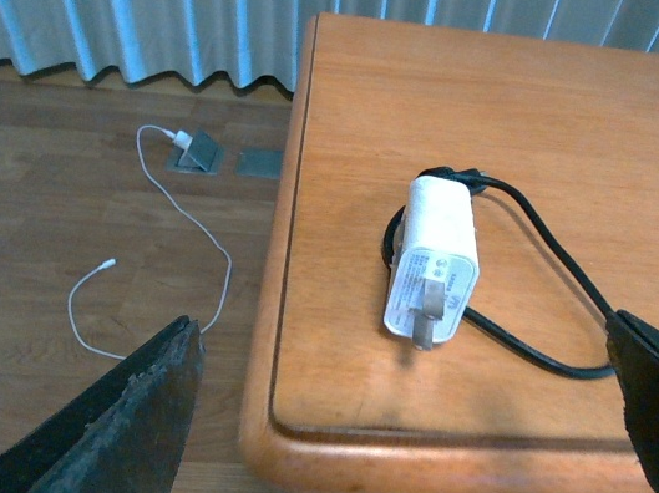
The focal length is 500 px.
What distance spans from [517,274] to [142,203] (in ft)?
3.263

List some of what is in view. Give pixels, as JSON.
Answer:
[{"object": "black cable", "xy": [559, 252]}]

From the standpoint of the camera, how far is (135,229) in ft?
3.316

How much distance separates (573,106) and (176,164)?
100.2cm

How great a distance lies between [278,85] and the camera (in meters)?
1.564

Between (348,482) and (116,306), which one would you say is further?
(116,306)

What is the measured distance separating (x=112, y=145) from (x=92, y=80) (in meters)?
0.356

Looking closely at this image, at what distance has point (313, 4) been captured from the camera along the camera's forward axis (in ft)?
4.486

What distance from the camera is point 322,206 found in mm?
243

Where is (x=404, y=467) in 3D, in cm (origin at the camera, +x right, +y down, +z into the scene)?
(2.3, 6.9, 15.5)

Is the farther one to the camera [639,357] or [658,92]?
[658,92]

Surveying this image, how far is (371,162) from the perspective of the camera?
0.917 feet

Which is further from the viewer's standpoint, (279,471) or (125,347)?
(125,347)

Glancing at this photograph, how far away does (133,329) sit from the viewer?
2.708 ft

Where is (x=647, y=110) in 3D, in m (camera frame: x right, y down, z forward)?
(0.257, -0.110, 0.386)

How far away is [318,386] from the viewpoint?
0.166 meters

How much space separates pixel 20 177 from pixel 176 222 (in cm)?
38.2

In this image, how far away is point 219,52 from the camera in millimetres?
1475
